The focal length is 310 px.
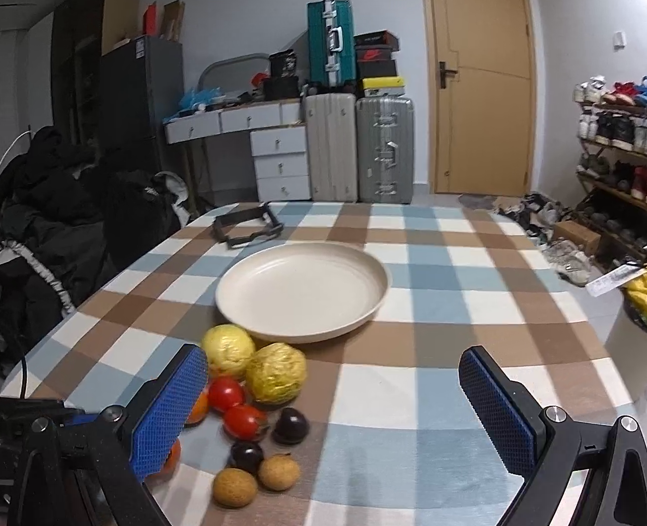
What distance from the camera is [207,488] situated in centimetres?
15.3

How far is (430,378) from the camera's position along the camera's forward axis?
23.3cm

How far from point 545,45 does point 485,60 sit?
60.7cm

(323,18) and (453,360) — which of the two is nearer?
(453,360)

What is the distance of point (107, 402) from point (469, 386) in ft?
0.969

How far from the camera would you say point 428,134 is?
205.4 cm

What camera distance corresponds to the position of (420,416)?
0.658ft

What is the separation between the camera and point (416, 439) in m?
0.184

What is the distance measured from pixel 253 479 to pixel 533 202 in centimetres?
234.2

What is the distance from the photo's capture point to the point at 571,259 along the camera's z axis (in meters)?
1.015

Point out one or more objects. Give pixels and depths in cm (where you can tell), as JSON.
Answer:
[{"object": "plate", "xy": [302, 291], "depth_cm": 35.9}, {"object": "shoe rack", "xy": [627, 170]}]

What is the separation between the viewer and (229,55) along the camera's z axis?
1872mm

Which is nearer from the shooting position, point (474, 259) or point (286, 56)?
point (474, 259)

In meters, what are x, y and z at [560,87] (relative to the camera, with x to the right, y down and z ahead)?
(1.737, -1.309, 1.450)

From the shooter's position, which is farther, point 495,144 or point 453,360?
point 495,144

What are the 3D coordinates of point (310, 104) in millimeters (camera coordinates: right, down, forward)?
(-81, -926, 1616)

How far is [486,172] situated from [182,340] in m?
2.476

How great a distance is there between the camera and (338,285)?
1.201ft
